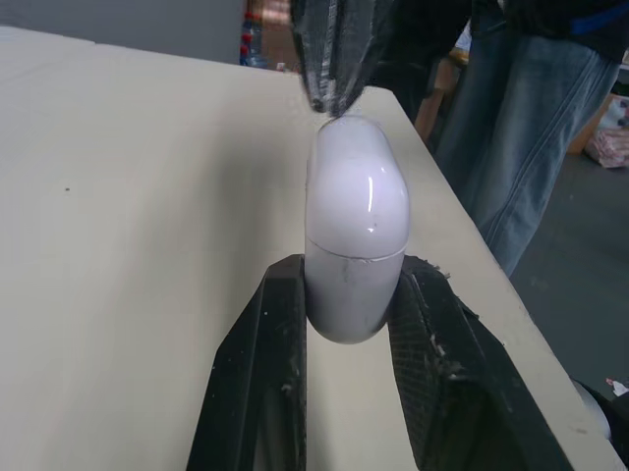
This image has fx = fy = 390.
[request] Looking at this photo, what's the depth of the earbud case at 355,225?
[reply] 6.7 cm
[request] Please tell me the depth of point 157,281 as seen from the camera.
[reply] 18.2 cm
[request] Which lies at a shorter distance from the camera: point 458,366 or point 233,221?
[reply] Point 458,366
[request] Distance of point 318,440 from the lens?
[reply] 12.3 cm
[request] Depth estimate for point 181,190, please.
[reply] 24.8 cm
[request] What's the range from the camera to point 373,302?
[reply] 7.6 cm
[request] Estimate depth: point 336,262.
[reply] 7.1 cm
[request] how far away is the earbud case at 355,225 from point 157,281
[reply] 14.4 cm
